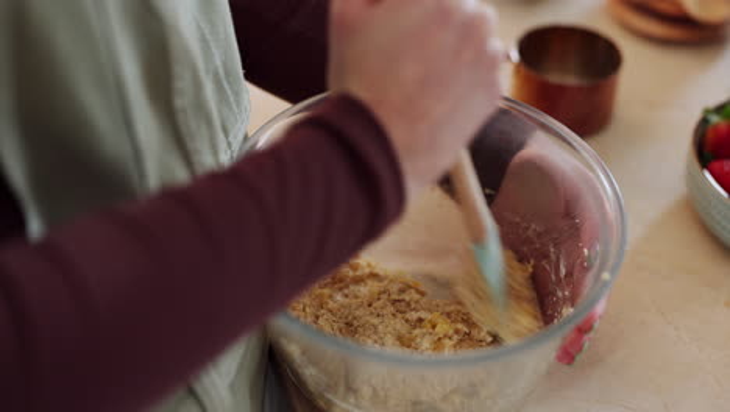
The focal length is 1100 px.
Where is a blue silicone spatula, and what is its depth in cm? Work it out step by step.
Location: (479, 234)
Edge pixels: (462, 152), (499, 311)
Span in the image = √((499 - 462)² + (311 - 152)²) = 163 px
True span ≈ 9.8 cm
Depth = focal length · true span / span in the image = 1100 · 9.8 / 163 = 66.1 cm
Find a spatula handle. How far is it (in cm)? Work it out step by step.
Location: (470, 197)
Edge pixels: (460, 153), (482, 242)
Span in the image = √((482 - 460)² + (242 - 153)²) = 92 px
True span ≈ 5.4 cm
Depth = focal length · true span / span in the image = 1100 · 5.4 / 92 = 64.6 cm
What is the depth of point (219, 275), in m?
0.51
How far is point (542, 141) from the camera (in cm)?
75.9
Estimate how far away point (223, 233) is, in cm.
50.8
